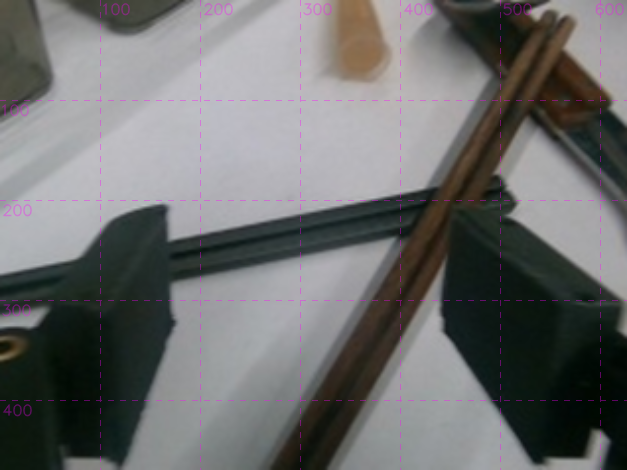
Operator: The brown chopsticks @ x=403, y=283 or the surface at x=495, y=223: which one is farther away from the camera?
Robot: brown chopsticks @ x=403, y=283
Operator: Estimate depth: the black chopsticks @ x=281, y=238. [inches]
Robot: 6.3
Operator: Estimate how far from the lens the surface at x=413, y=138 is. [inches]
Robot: 7.9
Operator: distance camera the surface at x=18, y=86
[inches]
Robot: 6.8
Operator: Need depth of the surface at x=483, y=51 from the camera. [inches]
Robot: 9.2
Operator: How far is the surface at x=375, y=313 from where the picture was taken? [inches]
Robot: 5.9
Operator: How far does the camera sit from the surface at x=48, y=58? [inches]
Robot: 7.1
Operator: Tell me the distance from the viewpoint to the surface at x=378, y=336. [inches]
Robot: 5.8
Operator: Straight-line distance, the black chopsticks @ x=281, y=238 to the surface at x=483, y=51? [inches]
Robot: 5.3
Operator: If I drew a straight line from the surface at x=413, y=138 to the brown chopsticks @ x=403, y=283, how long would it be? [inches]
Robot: 2.7
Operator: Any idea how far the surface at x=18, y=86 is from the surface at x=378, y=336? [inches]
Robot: 5.6
